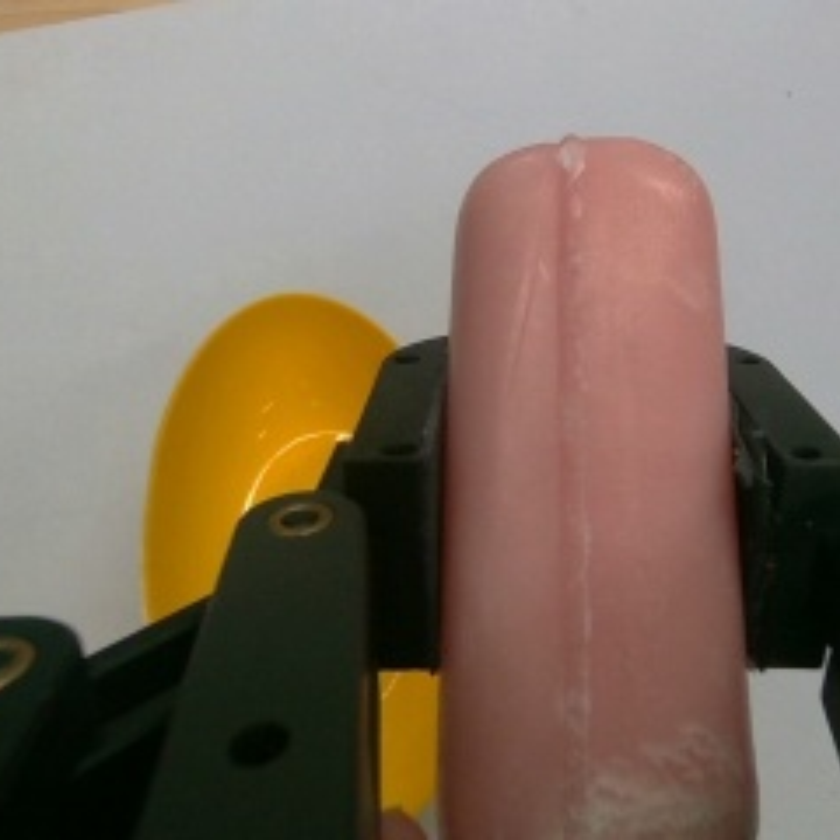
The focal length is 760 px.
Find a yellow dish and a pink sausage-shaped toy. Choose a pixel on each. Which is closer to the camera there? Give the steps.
Yellow dish: pixel (267, 404), depth: about 19.9 cm
Pink sausage-shaped toy: pixel (596, 747), depth: about 7.1 cm
Depths: 7.1 < 19.9
Answer: pink sausage-shaped toy
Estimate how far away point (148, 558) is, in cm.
16.1
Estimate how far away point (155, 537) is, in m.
0.16
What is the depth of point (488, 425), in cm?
8.3
